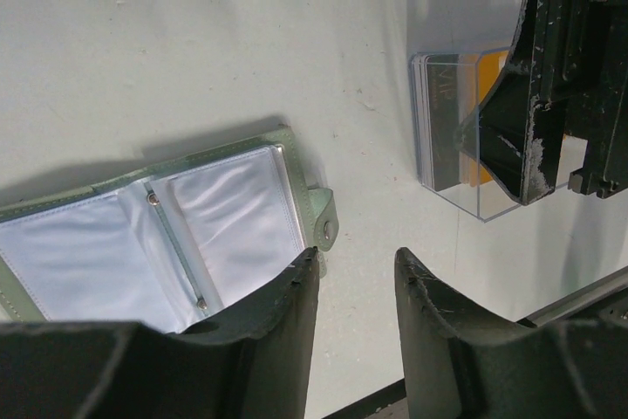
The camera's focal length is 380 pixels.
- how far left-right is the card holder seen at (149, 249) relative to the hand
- left 10.7 centimeters
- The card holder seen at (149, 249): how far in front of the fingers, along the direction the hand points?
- ~2.8 centimeters
